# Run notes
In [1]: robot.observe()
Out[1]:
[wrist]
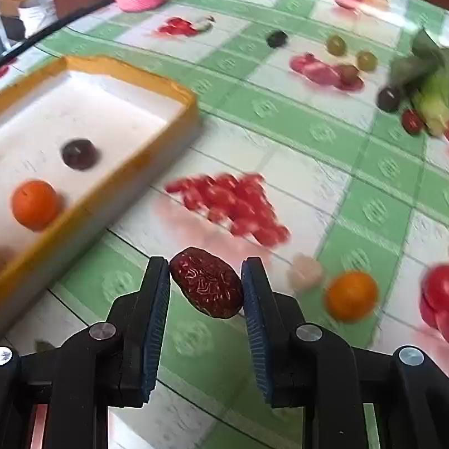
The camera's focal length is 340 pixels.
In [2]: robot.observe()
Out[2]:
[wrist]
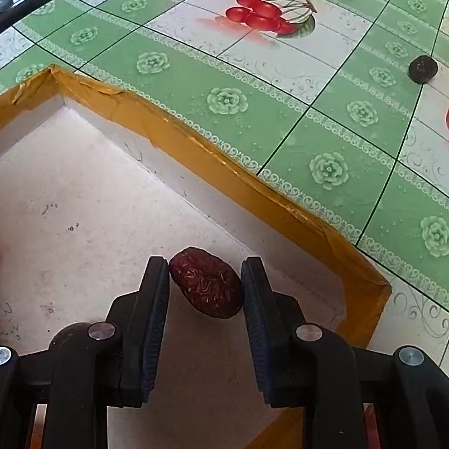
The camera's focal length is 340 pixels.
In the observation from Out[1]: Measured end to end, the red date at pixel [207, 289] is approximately 1.2 in.
